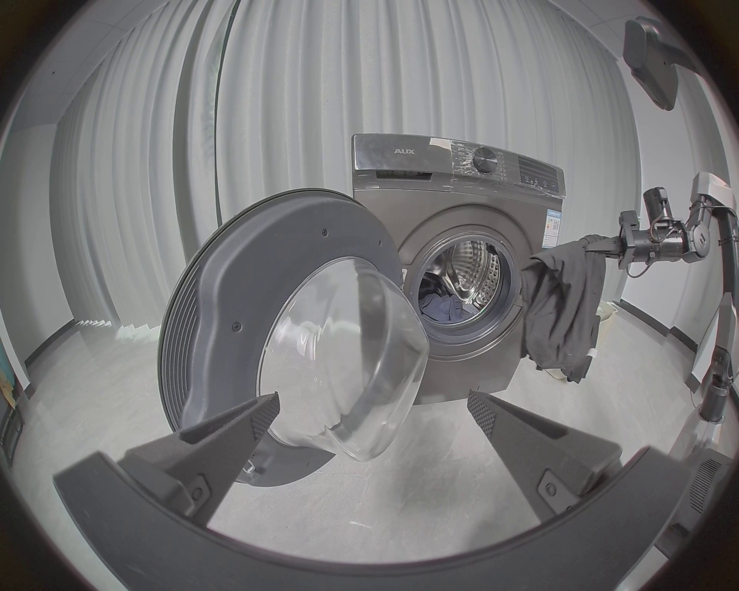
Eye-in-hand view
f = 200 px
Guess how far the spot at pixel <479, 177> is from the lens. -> Around 37.0 cm.
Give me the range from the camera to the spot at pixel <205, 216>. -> Around 94.2 cm.
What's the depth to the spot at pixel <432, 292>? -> Around 82.8 cm.
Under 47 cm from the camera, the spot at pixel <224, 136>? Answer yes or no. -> No.
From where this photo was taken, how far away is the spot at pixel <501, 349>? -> Around 58.7 cm.
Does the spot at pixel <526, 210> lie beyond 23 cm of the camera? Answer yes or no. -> Yes.
